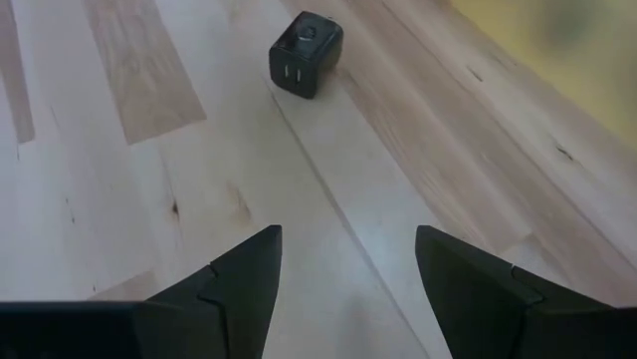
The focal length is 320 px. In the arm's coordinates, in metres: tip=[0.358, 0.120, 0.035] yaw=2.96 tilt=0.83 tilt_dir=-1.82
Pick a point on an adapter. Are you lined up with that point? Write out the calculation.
Adapter: at (306, 40)
Spot straight below the gripper: (333, 270)
Error right in the image ~ -0.017 m
Error up in the image ~ 0.124 m
Image right, in the arm's axes = (cos(yaw), sin(yaw)) = (cos(2.96), sin(2.96)) = (-0.984, 0.181)
Image up, in the arm's axes = (-sin(yaw), cos(yaw)) = (-0.181, -0.984)
Move = error right * image right + error up * image up = -0.017 * (-0.984, 0.181) + 0.124 * (-0.181, -0.984) = (-0.006, -0.125) m
Target = tip + move = (0.358, 0.120) + (-0.006, -0.125) = (0.352, -0.005) m
Length of the move = sqrt((-0.006)**2 + (-0.125)**2) = 0.125 m
Lined up (within 0.02 m)? 0.125 >= 0.02, so no
